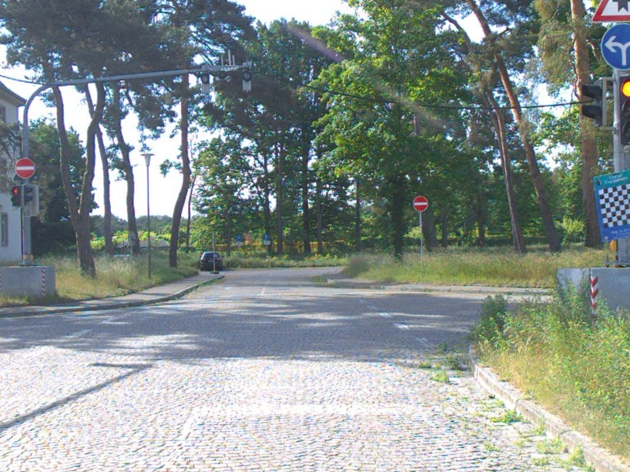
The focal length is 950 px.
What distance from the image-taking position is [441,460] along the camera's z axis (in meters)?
6.99

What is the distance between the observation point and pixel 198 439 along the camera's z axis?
25.1 feet

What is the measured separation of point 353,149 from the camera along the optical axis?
45095 millimetres

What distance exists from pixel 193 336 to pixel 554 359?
8.67 meters

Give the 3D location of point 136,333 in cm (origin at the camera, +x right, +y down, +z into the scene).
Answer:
(-338, 177, 1803)

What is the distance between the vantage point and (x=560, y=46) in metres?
33.9

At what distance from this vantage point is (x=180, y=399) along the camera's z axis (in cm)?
980

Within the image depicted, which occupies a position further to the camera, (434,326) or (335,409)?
(434,326)

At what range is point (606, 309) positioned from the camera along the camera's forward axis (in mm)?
10659

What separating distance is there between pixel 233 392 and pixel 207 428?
2.02m

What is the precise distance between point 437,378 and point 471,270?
976 inches

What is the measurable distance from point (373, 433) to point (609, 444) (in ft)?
6.33

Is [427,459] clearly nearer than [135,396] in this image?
Yes

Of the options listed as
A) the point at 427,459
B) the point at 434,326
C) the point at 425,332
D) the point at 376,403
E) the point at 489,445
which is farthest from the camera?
the point at 434,326

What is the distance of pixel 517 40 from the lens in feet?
135

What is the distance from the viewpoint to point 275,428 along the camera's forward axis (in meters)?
8.10

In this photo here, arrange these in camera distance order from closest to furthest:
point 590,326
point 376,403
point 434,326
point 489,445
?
point 489,445, point 376,403, point 590,326, point 434,326

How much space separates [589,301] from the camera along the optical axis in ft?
40.1

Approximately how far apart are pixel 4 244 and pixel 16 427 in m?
58.3

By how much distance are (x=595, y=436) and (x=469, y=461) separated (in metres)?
1.17

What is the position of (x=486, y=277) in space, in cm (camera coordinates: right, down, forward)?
(630, 145, 3484)

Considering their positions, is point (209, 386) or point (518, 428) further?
point (209, 386)

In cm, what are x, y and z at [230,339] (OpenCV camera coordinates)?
(-143, 168, 1615)
